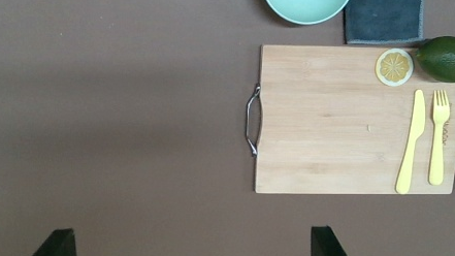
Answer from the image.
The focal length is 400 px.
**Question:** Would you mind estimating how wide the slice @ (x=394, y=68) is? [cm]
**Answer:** I'd put it at 5.8 cm.

